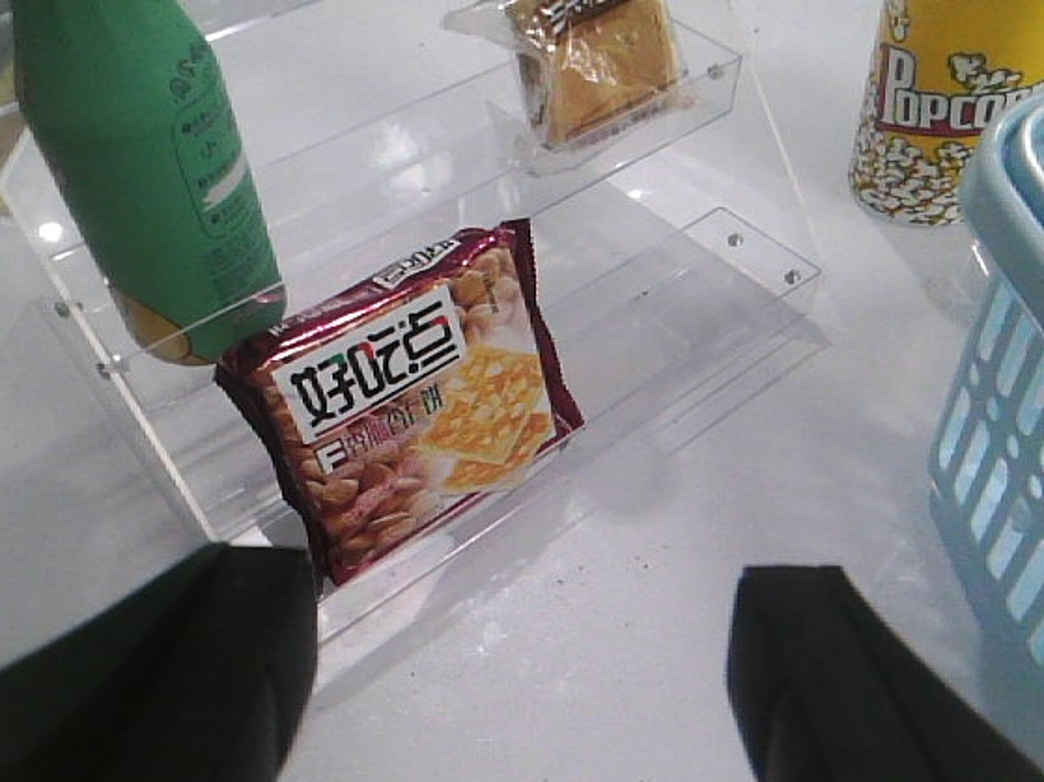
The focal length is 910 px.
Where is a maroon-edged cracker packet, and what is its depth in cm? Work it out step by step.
Pixel: (409, 396)
Edge pixels: (277, 470), (546, 328)
Apparent span = √((546 − 277)² + (470 − 328)²) = 304 px
True span ≈ 13.4 cm
Depth = focal length × true span / apparent span = 910 × 13.4 / 304 = 40.1 cm
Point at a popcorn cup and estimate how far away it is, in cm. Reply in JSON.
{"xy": [957, 64], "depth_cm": 49.6}
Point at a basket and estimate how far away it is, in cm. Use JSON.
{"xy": [1031, 456], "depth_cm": 34.4}
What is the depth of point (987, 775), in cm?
7.6
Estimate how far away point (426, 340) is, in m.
0.378
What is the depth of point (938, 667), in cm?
39.8
